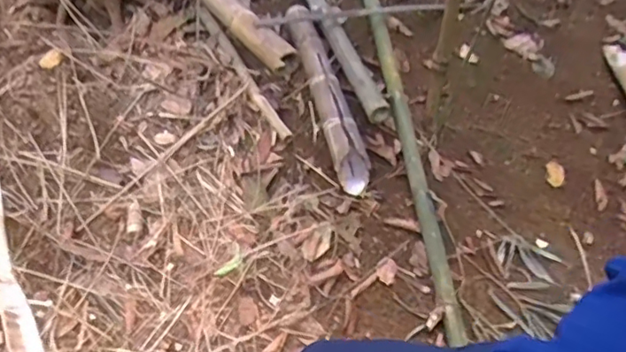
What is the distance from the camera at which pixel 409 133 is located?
1.855 metres

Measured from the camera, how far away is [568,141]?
1.917 meters

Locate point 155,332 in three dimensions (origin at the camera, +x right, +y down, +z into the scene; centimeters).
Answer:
(-38.6, 38.5, 141.9)

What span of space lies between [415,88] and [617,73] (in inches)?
32.20

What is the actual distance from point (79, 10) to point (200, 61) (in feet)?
1.705

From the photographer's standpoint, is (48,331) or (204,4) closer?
(48,331)

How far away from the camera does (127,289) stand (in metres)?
1.488

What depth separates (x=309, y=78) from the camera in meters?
1.923

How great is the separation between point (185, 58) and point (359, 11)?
69.9 centimetres

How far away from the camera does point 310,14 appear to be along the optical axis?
2.097m

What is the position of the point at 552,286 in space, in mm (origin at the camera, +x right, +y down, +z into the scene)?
(645, 297, 1557)

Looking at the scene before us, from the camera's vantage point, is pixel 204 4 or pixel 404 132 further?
pixel 204 4

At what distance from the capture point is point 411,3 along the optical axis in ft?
7.531

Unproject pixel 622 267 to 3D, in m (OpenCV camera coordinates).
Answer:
(0.160, 0.047, 0.298)

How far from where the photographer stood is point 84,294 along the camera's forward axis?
148.2 centimetres

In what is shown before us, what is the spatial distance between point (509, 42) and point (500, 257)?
107.8cm

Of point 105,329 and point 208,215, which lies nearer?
point 105,329

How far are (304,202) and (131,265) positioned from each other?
501mm

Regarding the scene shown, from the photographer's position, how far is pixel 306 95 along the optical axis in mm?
1918

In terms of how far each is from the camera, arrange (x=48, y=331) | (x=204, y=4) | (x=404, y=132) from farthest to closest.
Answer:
(x=204, y=4)
(x=404, y=132)
(x=48, y=331)

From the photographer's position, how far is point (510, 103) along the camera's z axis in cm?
199.8

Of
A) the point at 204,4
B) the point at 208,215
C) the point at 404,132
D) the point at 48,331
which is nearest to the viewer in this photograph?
the point at 48,331

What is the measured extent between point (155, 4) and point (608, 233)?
68.71 inches
